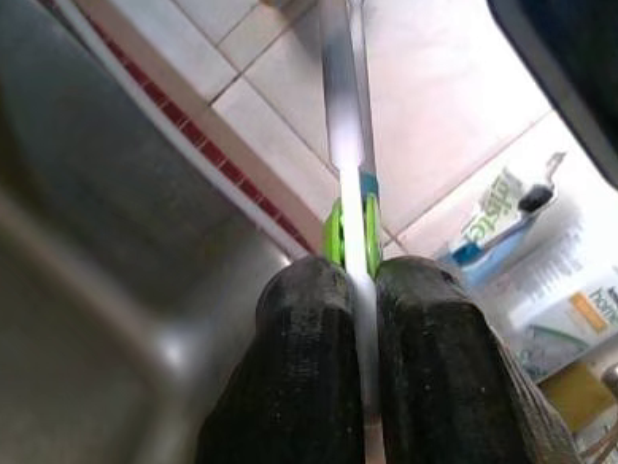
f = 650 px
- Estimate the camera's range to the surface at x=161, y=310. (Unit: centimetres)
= 48.9
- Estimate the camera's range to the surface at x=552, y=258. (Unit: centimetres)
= 51.1
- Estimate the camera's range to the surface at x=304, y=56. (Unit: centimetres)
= 50.6
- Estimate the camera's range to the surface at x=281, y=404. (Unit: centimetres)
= 6.3
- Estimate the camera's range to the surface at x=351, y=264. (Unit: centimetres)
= 10.2
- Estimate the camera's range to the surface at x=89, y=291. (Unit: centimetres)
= 48.0
